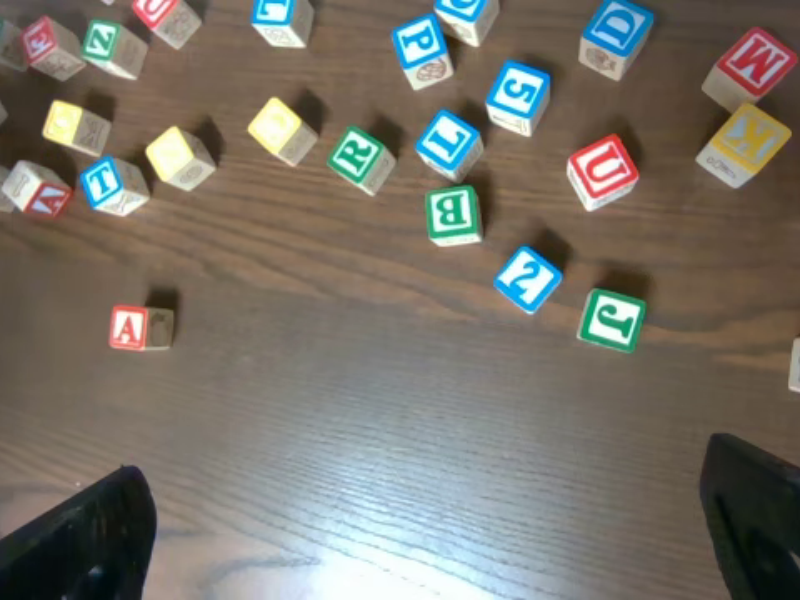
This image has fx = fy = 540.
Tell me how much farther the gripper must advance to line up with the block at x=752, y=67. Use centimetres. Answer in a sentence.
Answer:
In the pointing direction, the distance still to close between the jaws and the block at x=752, y=67 is 24.8 cm.
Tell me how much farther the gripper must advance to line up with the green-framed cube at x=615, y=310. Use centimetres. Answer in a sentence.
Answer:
In the pointing direction, the distance still to close between the jaws and the green-framed cube at x=615, y=310 is 20.1 cm.
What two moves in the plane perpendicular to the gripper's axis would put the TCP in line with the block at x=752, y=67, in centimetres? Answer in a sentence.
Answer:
In the gripper's frame, pointing the fingers straight at the block at x=752, y=67 calls for a shift of 18.7 cm to the right and 6.4 cm up.
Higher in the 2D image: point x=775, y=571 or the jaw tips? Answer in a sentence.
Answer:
In the 2D image, the jaw tips appear higher than point x=775, y=571.
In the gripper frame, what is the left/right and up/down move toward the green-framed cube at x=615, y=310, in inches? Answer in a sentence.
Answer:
Aligning the claw with the green-framed cube at x=615, y=310 in the gripper's own frame takes 4.5 in to the right and 2.4 in down.
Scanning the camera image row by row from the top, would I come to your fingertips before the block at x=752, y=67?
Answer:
No.
